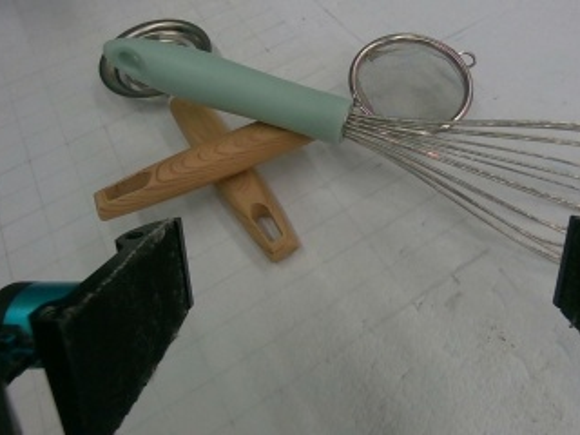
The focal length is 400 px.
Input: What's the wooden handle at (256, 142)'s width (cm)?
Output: Close to 1.8 centimeters.
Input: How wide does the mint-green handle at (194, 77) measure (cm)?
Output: Probably around 2.2 centimeters.
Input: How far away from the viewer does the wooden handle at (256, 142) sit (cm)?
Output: Roughly 19.1 centimeters.
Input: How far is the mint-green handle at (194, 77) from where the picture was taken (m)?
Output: The camera is 0.182 meters from the mint-green handle at (194, 77).
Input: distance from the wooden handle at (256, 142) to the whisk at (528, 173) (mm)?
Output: roughly 145 millimeters
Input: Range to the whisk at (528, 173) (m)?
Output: It's 0.212 meters away.
